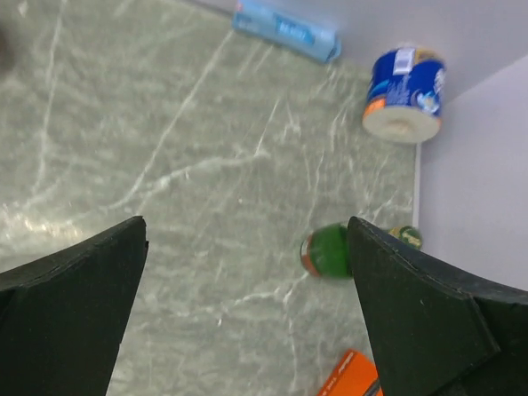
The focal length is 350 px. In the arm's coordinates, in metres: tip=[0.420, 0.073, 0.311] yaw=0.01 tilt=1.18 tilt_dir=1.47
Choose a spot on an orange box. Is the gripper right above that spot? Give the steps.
Orange box: at (353, 379)
Where the gripper would land: (193, 264)
Gap right in the picture ≈ 0.199 m
Gap up in the picture ≈ -0.136 m
Picture right, in the arm's axes = (cos(yaw), sin(yaw)) = (cos(0.01), sin(0.01)) = (1.000, 0.010)
Picture up, in the arm's axes = (-sin(yaw), cos(yaw)) = (-0.010, 1.000)
Move = gap right · picture right + gap up · picture up = 0.199 · (1.000, 0.010) + (-0.136) · (-0.010, 1.000) = (0.200, -0.134) m
Goal = tip + move = (0.420, 0.073) + (0.200, -0.134) = (0.620, -0.061) m
Distance to move = √(0.200² + (-0.134)²) = 0.241 m
Lined up (within 0.02 m)? 0.241 ≥ 0.02, so no
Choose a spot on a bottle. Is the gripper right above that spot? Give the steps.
Bottle: at (325, 257)
Where the gripper would land: (193, 264)
Gap right in the picture ≈ 0.145 m
Gap up in the picture ≈ 0.007 m
Picture right, in the arm's axes = (cos(yaw), sin(yaw)) = (cos(0.01), sin(0.01)) = (1.000, 0.010)
Picture up, in the arm's axes = (-sin(yaw), cos(yaw)) = (-0.010, 1.000)
Move = gap right · picture right + gap up · picture up = 0.145 · (1.000, 0.010) + 0.007 · (-0.010, 1.000) = (0.145, 0.008) m
Goal = tip + move = (0.420, 0.073) + (0.145, 0.008) = (0.565, 0.081) m
Distance to move = √(0.145² + 0.008²) = 0.145 m
Lined up (within 0.02 m)? 0.145 ≥ 0.02, so no
